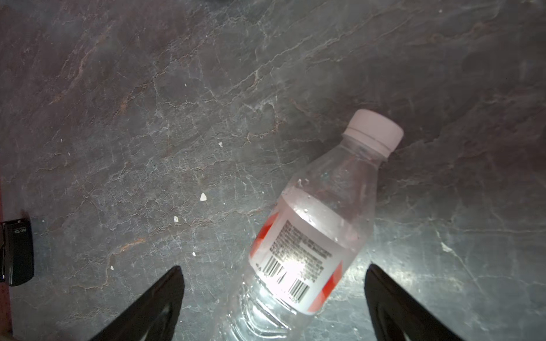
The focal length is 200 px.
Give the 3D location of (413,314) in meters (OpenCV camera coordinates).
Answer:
(0.045, 0.044, 0.065)

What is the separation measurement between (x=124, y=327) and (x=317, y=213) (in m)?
0.093

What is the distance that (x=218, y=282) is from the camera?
0.713 ft

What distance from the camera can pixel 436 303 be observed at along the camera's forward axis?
149 millimetres

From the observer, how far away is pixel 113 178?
0.893 ft

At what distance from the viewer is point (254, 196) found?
0.197 meters

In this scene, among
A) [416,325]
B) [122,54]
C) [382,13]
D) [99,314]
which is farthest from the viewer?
[99,314]

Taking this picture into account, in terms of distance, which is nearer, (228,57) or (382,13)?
(382,13)

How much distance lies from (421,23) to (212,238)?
0.257 metres

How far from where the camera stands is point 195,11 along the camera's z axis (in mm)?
212

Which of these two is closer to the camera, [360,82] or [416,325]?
[416,325]

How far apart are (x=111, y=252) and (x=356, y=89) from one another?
1.191 ft

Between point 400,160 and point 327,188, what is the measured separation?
7.5 cm

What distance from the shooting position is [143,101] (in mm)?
246

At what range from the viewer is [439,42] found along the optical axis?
139mm

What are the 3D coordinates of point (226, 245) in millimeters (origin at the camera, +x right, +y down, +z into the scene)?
(-49, 74, 211)

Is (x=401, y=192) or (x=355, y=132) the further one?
(x=401, y=192)

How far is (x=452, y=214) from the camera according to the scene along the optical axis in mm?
142

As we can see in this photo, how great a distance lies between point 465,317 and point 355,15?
0.747ft

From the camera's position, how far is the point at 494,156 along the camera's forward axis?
0.435 feet

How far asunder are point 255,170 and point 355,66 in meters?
0.122

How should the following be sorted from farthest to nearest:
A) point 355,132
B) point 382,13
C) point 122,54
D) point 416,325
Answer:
point 122,54 → point 382,13 → point 355,132 → point 416,325

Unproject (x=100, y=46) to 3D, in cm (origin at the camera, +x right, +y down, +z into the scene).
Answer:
(-24.4, -16.4, 27.1)
